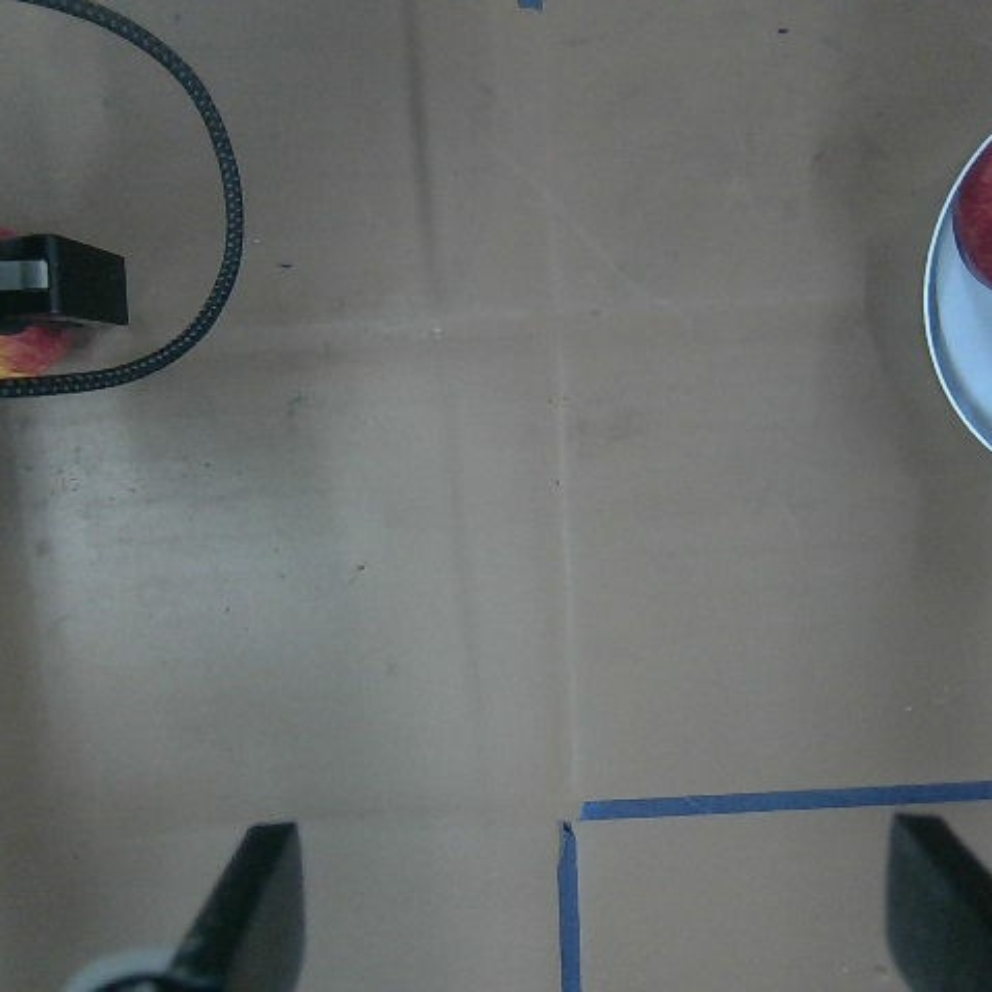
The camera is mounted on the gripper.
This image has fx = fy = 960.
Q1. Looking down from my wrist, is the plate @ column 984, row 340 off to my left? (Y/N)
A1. N

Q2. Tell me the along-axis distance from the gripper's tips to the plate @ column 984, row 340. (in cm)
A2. 28.6

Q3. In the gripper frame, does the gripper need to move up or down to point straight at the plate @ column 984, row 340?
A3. up

